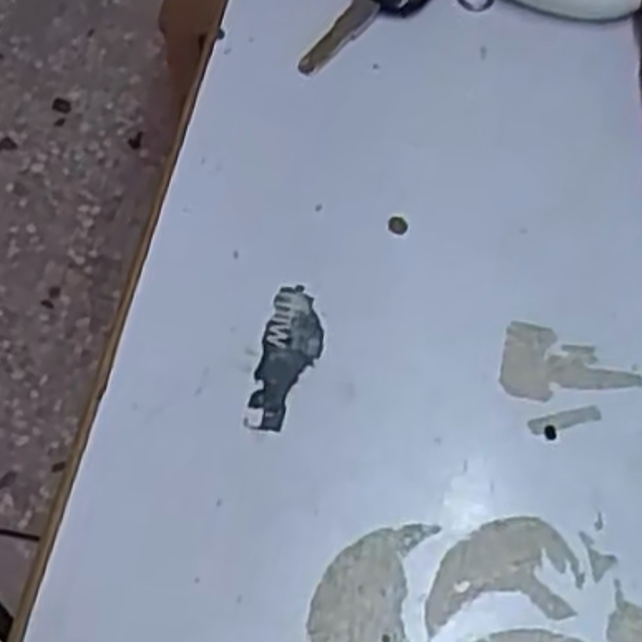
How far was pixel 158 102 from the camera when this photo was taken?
1.324 meters

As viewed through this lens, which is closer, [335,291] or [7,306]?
[335,291]

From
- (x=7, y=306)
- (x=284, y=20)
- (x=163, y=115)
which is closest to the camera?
(x=284, y=20)

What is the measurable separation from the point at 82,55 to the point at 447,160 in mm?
1200

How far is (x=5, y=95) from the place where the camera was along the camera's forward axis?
4.409ft

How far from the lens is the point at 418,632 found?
0.262 metres

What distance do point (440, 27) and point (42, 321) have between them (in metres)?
0.889

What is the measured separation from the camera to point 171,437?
286 mm

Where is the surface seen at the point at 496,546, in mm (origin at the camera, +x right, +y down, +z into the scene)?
(44, 56, 273)

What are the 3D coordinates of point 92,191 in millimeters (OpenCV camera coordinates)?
(-274, -155, 1266)

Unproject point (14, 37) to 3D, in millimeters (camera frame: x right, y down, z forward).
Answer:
(-408, -377, 1396)

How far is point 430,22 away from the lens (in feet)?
1.188

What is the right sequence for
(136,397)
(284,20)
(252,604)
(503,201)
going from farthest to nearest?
(284,20), (503,201), (136,397), (252,604)

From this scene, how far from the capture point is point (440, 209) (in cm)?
32.4

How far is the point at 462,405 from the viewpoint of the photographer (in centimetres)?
29.3

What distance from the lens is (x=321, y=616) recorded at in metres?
0.262

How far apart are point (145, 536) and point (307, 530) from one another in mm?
41

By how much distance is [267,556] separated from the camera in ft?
0.885

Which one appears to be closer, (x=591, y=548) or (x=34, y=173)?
(x=591, y=548)

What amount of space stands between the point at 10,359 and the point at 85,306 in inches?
3.90

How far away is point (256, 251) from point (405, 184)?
5.1cm

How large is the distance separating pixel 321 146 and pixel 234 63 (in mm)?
47

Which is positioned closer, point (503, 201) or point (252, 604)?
point (252, 604)
